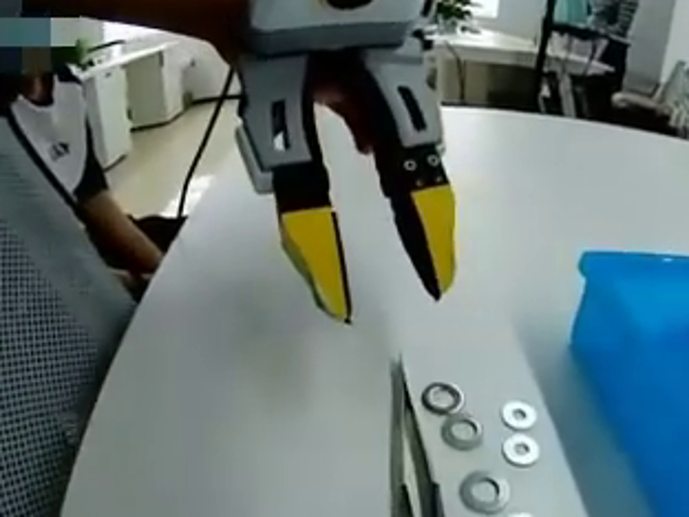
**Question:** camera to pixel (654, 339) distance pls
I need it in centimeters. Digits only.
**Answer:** 22.4

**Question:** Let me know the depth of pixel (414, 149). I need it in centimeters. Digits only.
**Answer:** 20.7

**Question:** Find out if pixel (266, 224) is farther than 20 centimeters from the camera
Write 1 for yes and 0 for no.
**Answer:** 1

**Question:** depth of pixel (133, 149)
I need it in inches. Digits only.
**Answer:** 130.9

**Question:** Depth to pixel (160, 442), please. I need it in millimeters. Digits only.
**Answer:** 190

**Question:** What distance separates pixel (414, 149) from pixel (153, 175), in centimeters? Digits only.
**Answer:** 284.2

